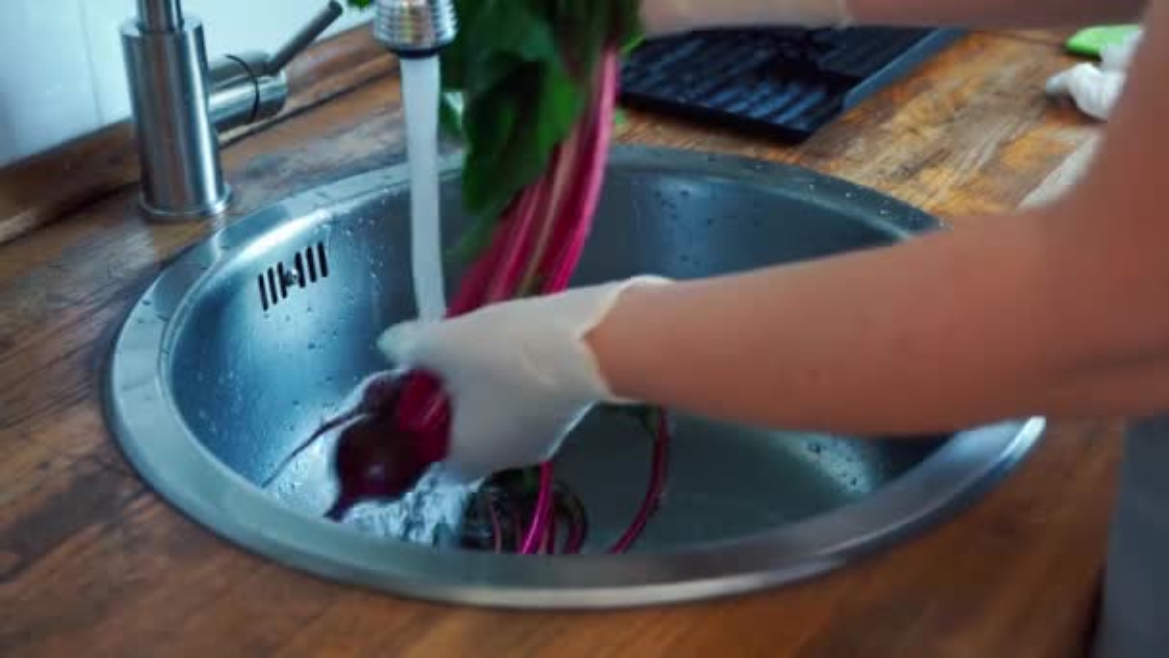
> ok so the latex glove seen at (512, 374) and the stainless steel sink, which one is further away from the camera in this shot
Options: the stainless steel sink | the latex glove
the stainless steel sink
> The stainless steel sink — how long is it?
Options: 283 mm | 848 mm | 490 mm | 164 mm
490 mm
